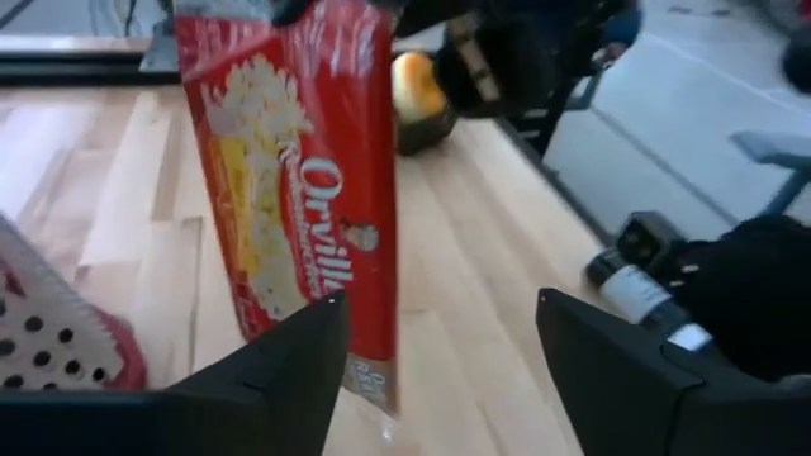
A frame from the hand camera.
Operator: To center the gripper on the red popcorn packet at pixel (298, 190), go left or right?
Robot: Left, I think.
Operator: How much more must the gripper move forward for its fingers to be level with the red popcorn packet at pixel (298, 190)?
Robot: 2.3 in.
